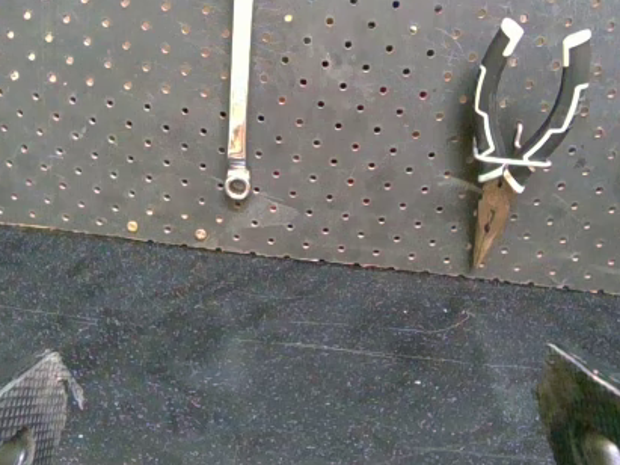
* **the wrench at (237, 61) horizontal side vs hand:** left
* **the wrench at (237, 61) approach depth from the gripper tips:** 24 centimeters
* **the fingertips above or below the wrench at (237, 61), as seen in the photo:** below
